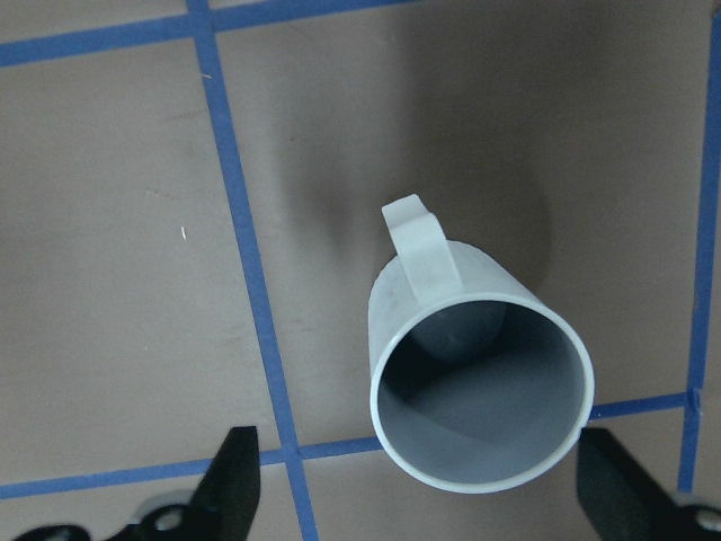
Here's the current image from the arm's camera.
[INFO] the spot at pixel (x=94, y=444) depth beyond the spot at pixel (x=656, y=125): 4 centimeters
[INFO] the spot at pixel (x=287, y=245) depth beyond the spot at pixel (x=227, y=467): 14 centimeters
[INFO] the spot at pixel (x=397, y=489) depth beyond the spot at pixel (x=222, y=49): 8 centimeters
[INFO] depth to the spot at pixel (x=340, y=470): 31 centimeters
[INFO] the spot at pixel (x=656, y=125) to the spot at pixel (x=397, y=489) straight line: 25 centimeters
